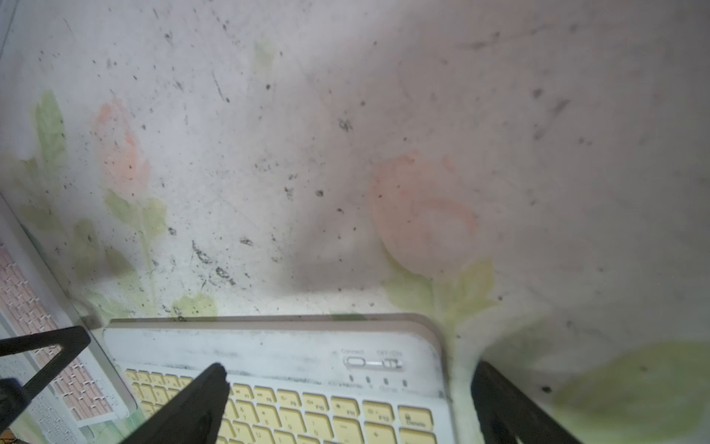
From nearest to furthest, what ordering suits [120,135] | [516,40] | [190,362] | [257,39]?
1. [516,40]
2. [257,39]
3. [120,135]
4. [190,362]

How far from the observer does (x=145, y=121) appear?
0.393 feet

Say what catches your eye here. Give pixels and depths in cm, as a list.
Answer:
- yellow keypad (291, 345): 12.5 cm

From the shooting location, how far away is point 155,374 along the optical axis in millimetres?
183

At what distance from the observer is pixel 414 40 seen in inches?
2.88

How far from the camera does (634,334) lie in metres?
0.07

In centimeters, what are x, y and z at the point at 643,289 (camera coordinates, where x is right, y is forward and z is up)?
(8.4, 7.0, -1.5)

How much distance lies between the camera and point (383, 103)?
81mm

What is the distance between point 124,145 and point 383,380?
0.17 metres

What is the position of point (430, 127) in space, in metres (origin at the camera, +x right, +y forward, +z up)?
(0.026, 0.078, 0.031)

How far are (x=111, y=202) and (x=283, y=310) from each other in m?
0.12

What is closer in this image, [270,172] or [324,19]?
[324,19]

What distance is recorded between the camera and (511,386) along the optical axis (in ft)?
0.25

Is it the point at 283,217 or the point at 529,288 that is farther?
the point at 283,217

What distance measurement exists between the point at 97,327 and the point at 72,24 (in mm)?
203

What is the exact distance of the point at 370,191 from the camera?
3.56 inches

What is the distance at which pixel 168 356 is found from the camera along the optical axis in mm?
169

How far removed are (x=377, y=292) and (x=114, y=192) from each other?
0.16 metres
